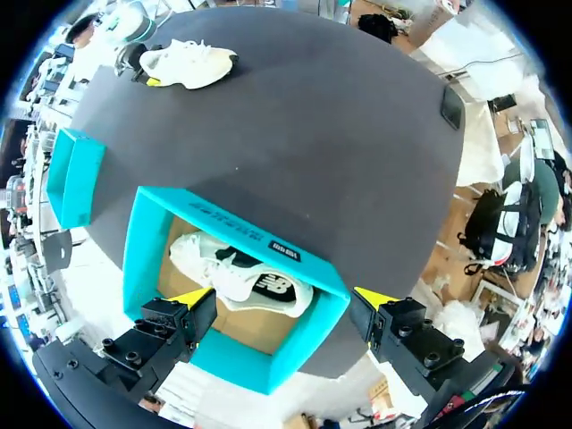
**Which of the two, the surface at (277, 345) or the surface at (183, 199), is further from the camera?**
the surface at (277, 345)

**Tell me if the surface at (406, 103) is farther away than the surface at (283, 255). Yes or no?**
yes

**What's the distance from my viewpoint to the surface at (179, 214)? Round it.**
24 centimetres

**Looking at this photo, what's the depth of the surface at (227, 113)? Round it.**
36 centimetres

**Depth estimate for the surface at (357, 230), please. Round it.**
37 centimetres

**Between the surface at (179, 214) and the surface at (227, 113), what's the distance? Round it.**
26 centimetres

